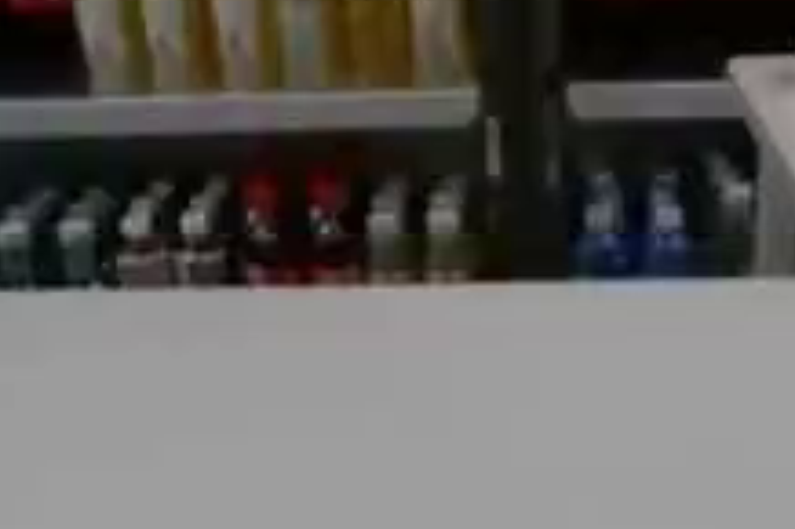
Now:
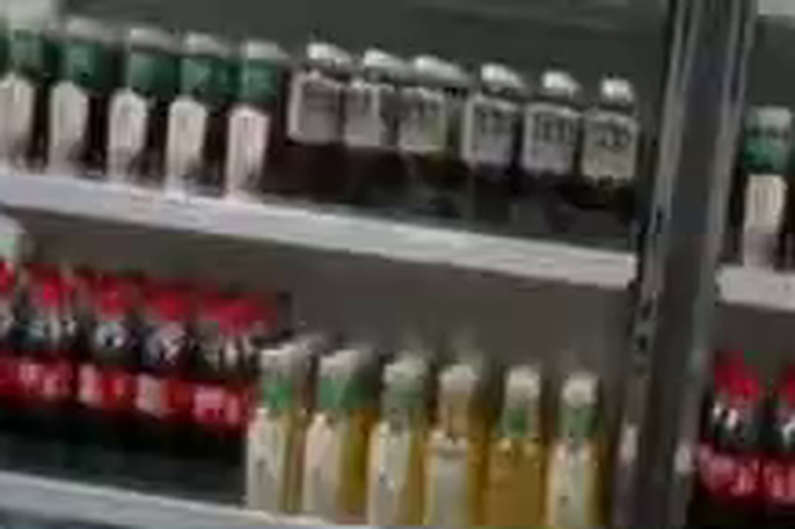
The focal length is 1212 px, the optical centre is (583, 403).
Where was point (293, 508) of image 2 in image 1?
[146, 87]
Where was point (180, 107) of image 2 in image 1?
out of view
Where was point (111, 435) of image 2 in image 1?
out of view
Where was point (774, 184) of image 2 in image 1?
out of view
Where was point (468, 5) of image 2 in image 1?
out of view
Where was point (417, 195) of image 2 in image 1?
out of view
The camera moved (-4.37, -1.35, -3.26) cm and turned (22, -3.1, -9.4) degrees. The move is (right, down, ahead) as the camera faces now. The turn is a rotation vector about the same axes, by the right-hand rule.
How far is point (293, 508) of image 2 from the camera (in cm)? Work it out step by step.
Same point in image 1: (146, 87)
Lens distortion: small
Corrected for the turn = (146, 87) rotated by (-22, 3.1, 9.4) degrees = (249, 501)
Disparity in x = 249 - 293 = -44 px
Pixels from centre = 249 - 583 = -334 px
Depth = (focal length · move right - pixels from centre · move ahead) / disparity = (1212 · (-4.37) - (-334) · (-3.26)) / (-44) = (-5296.44 - 1088.84) / (-44) = -6385.28 / (-44) = 145.1 cm
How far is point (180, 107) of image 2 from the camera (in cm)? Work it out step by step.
Same point in image 1: out of view, so can't triangulate
Estimated depth ≈ 143.9 cm
